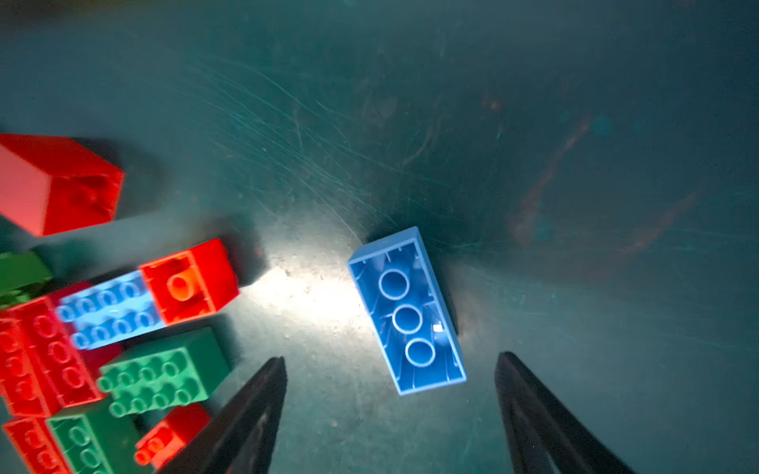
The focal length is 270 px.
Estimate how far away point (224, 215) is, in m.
0.142
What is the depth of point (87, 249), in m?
0.162
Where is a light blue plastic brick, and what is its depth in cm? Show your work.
Location: (391, 269)
Opposite edges: (374, 328), (444, 302)
Apparent size = sqrt((444 - 374)^2 + (328 - 302)^2) = 75 px
Physical size ≈ 3.2 cm
Distance from the camera = focal length * physical size / apparent size = 270 * 3.2 / 75 = 11.5 cm
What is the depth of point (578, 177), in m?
0.113
